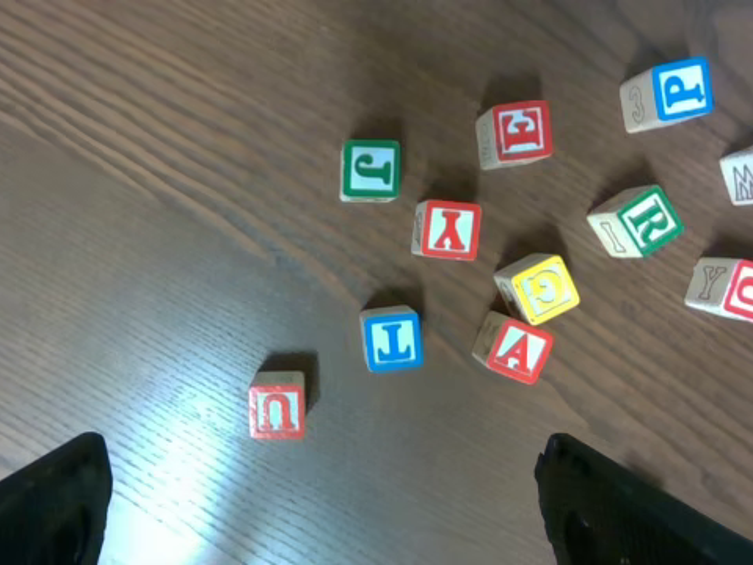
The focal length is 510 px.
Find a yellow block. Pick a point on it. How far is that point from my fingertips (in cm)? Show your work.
Where the fingertips would meet: at (315, 463), depth ~ 9.5 cm
Yellow block: at (542, 284), depth ~ 27.7 cm
Ahead = object depth - fingertip depth = 27.7 - 9.5 = 18.2 cm
Right of the fingertips ~ 12.1 cm
Down from the fingertips ~ -3.3 cm
Straight-line distance = sqrt(ahead**2 + right**2 + down**2) = sqrt(18.2**2 + 12.1**2 + (-3.3)**2) = 22.1 cm
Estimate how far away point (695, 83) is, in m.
0.27
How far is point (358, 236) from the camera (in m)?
0.30
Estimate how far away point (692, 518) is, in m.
0.06
